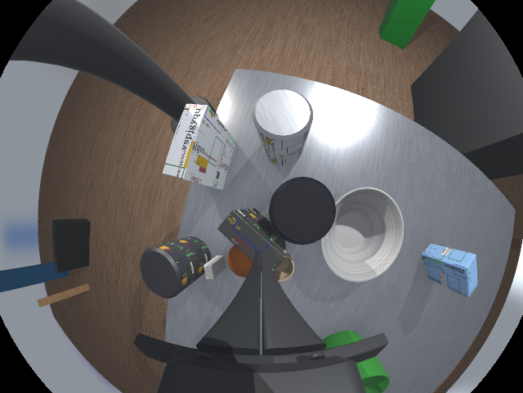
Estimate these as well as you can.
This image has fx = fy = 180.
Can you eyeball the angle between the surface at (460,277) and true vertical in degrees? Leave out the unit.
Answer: 0
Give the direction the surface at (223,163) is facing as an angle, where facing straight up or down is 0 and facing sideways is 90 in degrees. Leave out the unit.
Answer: 90
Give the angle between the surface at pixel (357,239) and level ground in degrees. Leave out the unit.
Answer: 1
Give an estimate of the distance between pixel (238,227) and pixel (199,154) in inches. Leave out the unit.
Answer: 4
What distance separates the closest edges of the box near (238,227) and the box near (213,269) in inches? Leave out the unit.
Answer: 3
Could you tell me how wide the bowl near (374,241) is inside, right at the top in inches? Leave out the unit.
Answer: 5
